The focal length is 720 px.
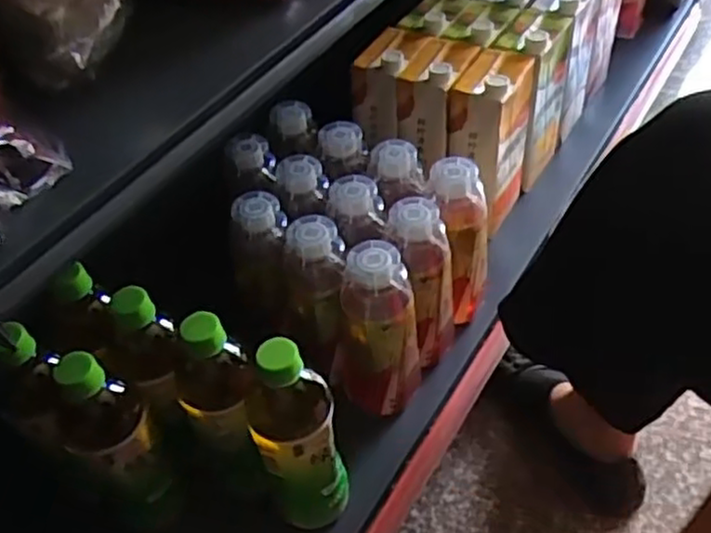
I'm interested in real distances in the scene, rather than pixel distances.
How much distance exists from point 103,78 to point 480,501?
0.623 metres

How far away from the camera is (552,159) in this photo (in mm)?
1000

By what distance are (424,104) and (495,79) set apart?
8.6 cm

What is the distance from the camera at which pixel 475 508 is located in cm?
80.4

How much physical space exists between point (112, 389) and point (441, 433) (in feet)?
1.066

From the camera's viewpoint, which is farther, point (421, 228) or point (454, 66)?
point (454, 66)

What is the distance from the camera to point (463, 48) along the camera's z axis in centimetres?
84.0

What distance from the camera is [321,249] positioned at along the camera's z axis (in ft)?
2.097

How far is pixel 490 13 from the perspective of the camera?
0.866 m

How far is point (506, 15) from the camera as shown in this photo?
34.41 inches

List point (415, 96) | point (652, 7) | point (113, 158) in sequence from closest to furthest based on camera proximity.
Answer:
point (113, 158), point (415, 96), point (652, 7)

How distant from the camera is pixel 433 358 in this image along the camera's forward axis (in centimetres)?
75.6

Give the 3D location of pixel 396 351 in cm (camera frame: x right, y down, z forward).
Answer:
(3.7, 7.6, 64.2)

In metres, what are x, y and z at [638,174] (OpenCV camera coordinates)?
(0.208, -0.068, 0.525)

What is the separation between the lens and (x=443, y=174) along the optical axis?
69.0 cm

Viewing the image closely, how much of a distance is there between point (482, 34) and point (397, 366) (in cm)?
42.1

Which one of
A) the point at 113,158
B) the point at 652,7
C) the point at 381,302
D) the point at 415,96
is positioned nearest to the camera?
the point at 113,158

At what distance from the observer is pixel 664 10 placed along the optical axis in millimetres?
1243

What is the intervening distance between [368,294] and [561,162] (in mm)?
507

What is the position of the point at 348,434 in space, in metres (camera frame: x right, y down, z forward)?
(-0.007, 0.170, 0.724)

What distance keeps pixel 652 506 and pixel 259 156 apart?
57.5 cm

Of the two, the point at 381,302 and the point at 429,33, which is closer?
the point at 381,302

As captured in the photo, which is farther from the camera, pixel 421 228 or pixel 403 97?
pixel 403 97
